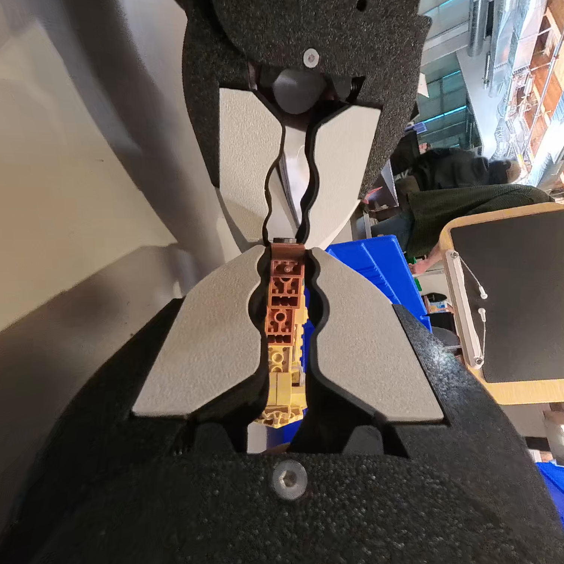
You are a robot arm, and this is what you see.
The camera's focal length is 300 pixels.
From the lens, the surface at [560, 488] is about 14.2 inches away.
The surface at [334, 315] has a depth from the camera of 3.6 inches.
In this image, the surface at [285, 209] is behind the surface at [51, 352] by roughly 7.8 inches.
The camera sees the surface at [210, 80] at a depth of 4.5 inches.
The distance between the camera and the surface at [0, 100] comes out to 4.3 inches.
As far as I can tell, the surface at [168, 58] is 7.6 inches from the camera.
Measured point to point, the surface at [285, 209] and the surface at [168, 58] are 6.2 inches apart.
